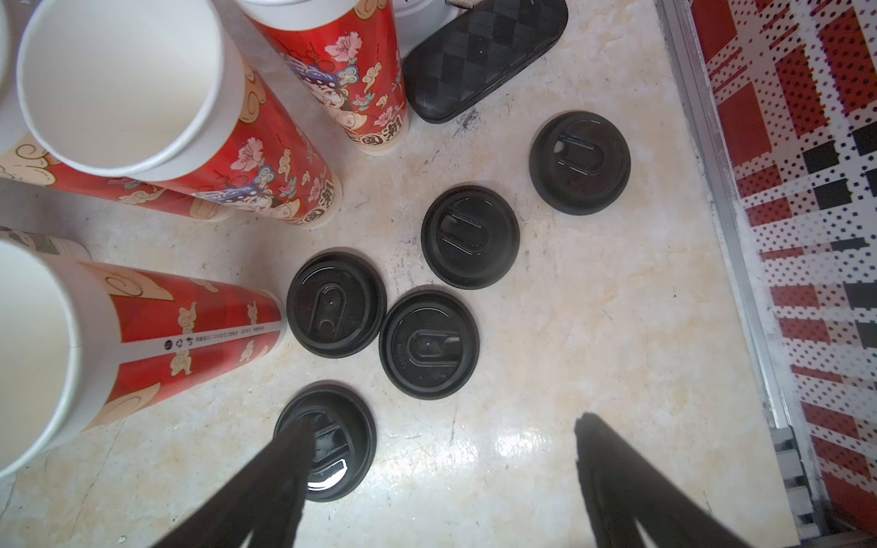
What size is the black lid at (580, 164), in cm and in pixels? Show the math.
Real size ~ 8.7 cm
Opposite edges: (544, 128), (615, 199)
Apparent size = sqrt((615 - 544)**2 + (199 - 128)**2) = 100 px
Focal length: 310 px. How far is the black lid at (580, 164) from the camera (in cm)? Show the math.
Depth = focal length * real size / apparent size = 310 * 8.7 / 100 = 27.0 cm
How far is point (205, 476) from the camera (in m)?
0.27
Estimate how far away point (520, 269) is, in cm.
28.3
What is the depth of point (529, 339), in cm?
27.7
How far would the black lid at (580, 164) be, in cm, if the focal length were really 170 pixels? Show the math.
Depth = focal length * real size / apparent size = 170 * 8.7 / 100 = 14.8 cm
